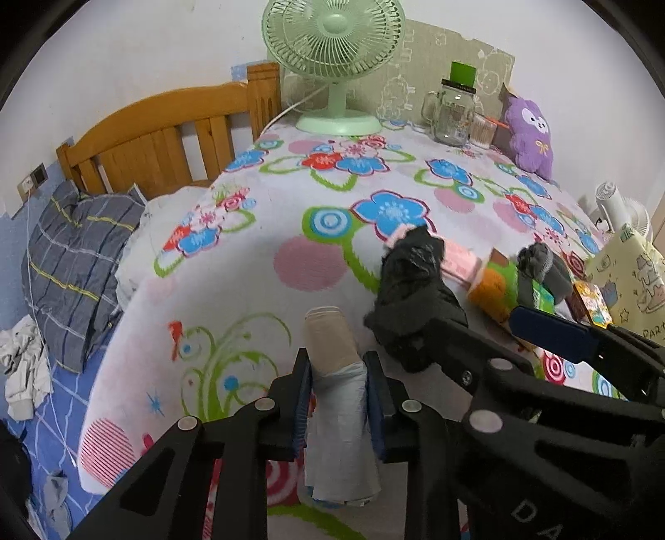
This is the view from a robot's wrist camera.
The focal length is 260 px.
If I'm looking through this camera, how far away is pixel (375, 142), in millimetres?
Roughly 382 mm from the viewpoint.
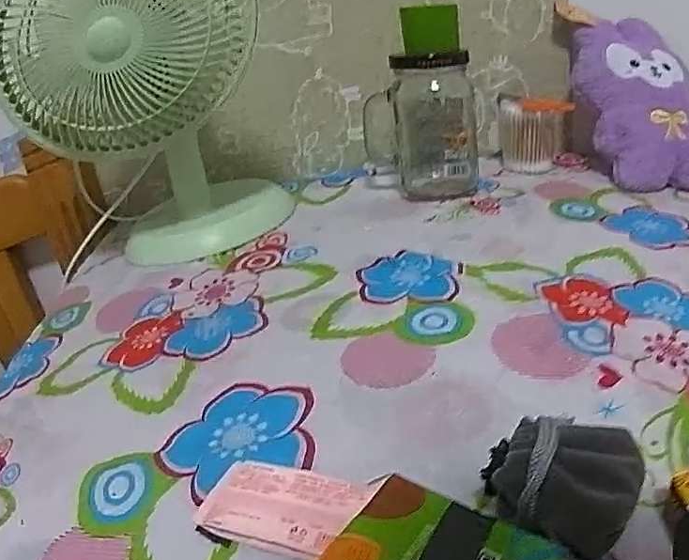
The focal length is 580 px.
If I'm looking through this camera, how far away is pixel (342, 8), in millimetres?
Roughly 589 mm from the viewpoint.
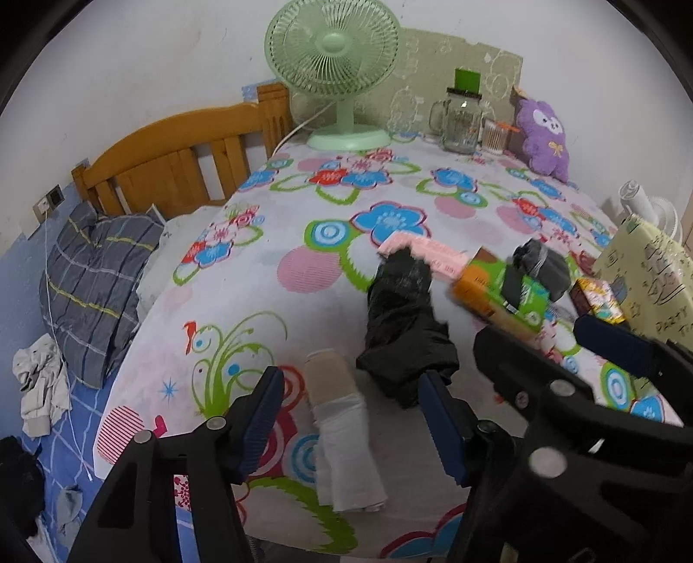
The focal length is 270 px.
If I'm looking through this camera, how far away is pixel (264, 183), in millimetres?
Roughly 349 mm from the viewpoint.
